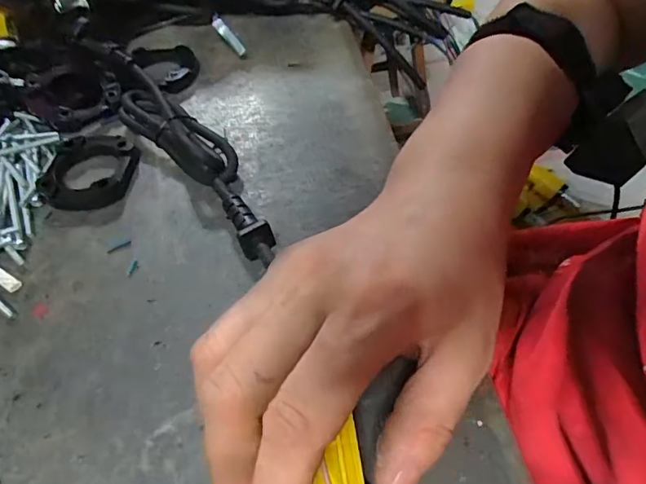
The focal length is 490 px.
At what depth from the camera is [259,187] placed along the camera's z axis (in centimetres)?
28.8

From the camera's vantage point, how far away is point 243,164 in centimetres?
29.9

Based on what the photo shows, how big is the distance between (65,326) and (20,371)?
2.7 cm

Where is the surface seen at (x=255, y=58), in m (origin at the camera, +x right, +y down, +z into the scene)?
(-0.052, -0.141, 0.373)

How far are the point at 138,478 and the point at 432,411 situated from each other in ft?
0.393

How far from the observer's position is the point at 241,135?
317mm

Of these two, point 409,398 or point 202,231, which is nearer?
point 409,398

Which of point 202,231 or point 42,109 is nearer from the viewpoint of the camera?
point 202,231

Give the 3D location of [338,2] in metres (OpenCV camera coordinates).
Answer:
(0.012, -0.191, 0.388)

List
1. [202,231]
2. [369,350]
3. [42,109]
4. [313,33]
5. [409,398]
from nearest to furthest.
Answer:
[369,350] < [409,398] < [202,231] < [42,109] < [313,33]

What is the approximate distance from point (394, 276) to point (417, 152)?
0.081 metres

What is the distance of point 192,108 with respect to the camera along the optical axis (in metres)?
0.337

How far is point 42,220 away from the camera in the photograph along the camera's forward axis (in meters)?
0.277

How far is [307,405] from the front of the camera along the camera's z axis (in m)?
0.130

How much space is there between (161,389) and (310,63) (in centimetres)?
25.8

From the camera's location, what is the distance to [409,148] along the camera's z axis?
0.700ft

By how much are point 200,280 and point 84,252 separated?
0.069m

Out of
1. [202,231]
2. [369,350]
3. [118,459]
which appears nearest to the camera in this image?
[369,350]

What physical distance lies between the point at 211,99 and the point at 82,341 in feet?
0.620

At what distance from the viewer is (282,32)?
0.402 m

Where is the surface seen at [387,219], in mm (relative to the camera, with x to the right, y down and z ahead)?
(23, -8, 171)

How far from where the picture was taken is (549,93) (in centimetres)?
22.9
